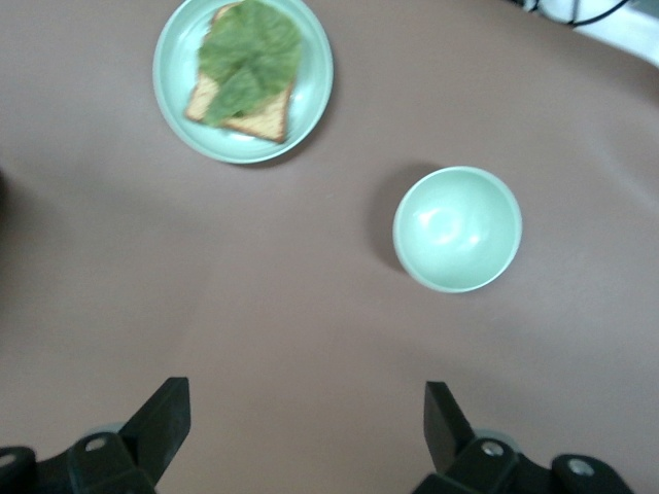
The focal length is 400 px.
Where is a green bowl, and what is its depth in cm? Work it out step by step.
Location: (457, 227)
Edges: (392, 230), (522, 230)
Apparent size = 522 - 392 = 130 px
Actual size ≈ 14.0 cm
Depth = focal length * actual size / apparent size = 400 * 14.0 / 130 = 43.1 cm
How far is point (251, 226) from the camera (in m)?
0.49
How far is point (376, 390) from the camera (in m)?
0.51
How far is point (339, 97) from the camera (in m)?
0.47
